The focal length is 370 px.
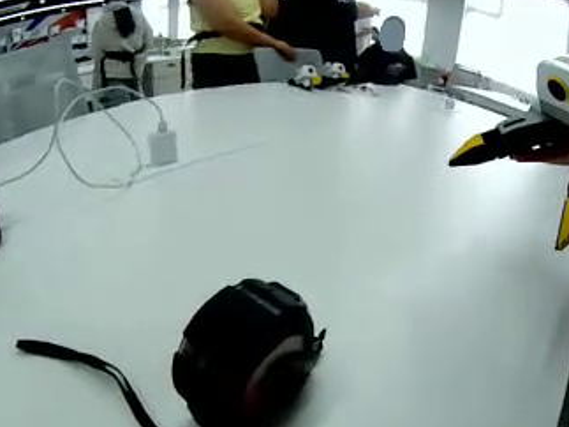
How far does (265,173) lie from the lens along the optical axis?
57.4cm

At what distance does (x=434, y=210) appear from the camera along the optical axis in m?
0.510

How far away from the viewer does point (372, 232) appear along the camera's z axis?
435 millimetres

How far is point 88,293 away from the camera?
1.016 feet

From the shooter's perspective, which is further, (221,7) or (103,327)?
(221,7)

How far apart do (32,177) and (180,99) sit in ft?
2.100

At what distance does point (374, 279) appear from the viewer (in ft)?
1.152

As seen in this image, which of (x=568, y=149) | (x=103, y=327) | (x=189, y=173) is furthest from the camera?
(x=189, y=173)

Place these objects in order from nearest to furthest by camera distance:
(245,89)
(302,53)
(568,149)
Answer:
(568,149) → (245,89) → (302,53)

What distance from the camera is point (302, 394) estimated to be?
23.1 cm

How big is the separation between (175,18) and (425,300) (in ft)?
21.107

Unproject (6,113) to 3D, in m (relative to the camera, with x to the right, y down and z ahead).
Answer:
(-0.845, -0.362, 0.891)

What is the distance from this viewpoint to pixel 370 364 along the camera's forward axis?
0.257m

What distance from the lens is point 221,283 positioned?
13.15 inches

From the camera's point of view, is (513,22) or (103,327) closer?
(103,327)

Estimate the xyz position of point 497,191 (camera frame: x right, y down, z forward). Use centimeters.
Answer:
(40.1, -6.0, 62.9)

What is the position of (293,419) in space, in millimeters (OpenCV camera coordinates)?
(5, 131, 214)

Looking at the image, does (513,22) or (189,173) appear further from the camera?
(513,22)

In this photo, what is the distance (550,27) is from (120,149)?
17.228 ft

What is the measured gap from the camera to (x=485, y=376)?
0.246 metres

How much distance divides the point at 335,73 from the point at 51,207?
51.28 inches

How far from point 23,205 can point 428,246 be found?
0.574m

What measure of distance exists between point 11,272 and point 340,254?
367 millimetres
